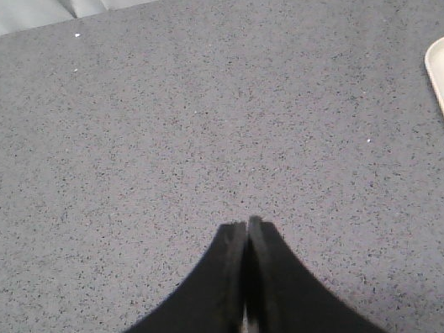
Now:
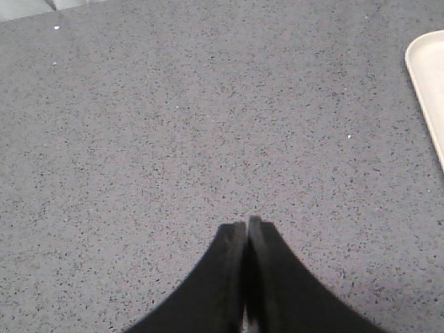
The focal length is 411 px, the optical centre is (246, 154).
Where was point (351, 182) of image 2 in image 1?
[371, 186]
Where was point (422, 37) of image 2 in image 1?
[442, 39]
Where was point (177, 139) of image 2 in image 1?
[196, 144]
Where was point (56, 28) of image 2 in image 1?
[77, 35]
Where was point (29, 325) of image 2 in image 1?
[53, 327]
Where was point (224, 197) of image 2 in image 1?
[242, 201]
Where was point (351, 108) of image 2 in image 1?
[370, 111]
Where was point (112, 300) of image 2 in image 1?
[133, 304]
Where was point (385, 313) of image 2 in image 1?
[407, 319]
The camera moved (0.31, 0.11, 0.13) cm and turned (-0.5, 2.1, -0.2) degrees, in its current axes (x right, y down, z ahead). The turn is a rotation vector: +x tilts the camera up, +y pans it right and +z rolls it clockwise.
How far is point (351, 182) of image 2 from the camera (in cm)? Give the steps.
Same point in image 1: (371, 186)
Lens distortion: small
With the camera's turn undone = (371, 186) rotated by (0.5, -2.1, 0.2) degrees = (355, 182)
Disparity in x = 355 - 351 = 4 px, too small to triangulate
Depth by eye ≈ 36.5 cm
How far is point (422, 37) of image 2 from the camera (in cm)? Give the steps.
Same point in image 1: (442, 39)
Lens distortion: small
With the camera's turn undone = (442, 39) rotated by (0.5, -2.1, 0.2) degrees = (425, 38)
Disparity in x = 425 - 422 = 3 px, too small to triangulate
Depth by eye ≈ 42.3 cm
